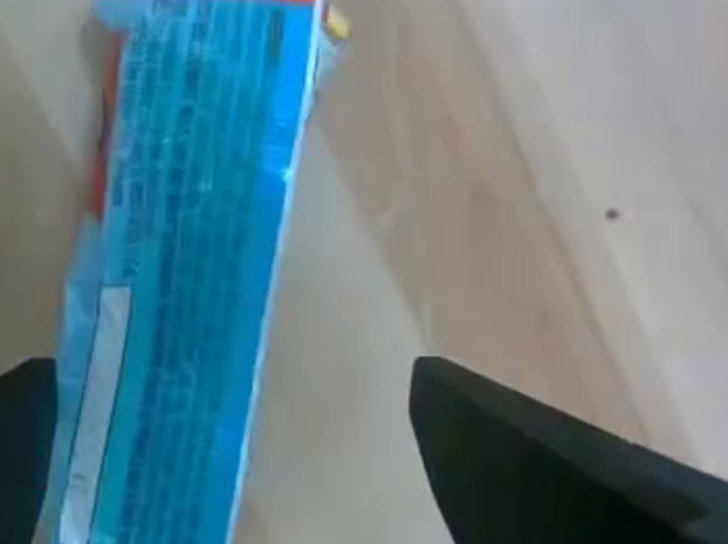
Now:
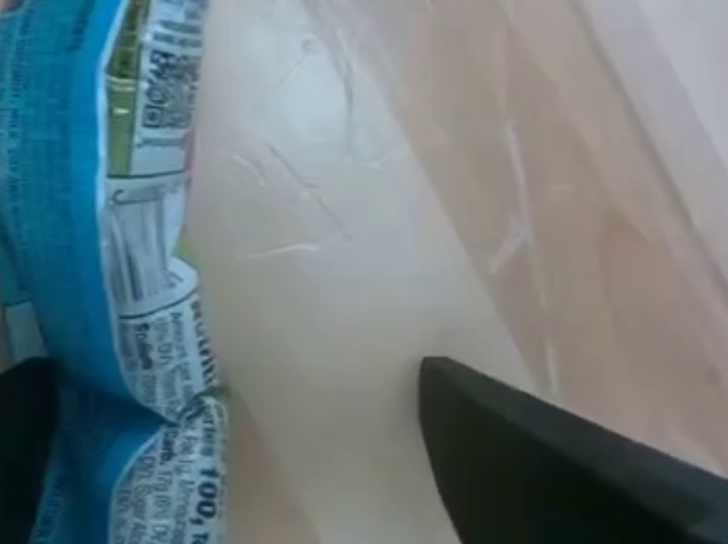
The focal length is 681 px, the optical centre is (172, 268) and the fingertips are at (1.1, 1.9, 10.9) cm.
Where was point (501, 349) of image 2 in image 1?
[388, 295]
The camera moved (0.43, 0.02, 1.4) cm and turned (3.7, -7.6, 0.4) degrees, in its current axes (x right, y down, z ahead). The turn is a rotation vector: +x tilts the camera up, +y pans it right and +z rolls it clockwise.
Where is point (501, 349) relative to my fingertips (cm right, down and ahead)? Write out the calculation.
Match in image 1: (388, 295)
Lens distortion: small, but the point shifts too little to triangulate reliably
Depth ≈ 11.4 cm
Right of the camera = (x - centre x) × depth / focal length = (501 - 172) × 11.4 / 681 = 5.5 cm
Down from the camera = (y - centre y) × depth / focal length = (349 - 268) × 11.4 / 681 = 1.4 cm
Offset = (right, down, depth) - fingertips = (5.5, 1.4, 11.4) - (1.1, 1.9, 10.9) = (4.4, -0.5, 0.5) cm
Between the fingers? maybe
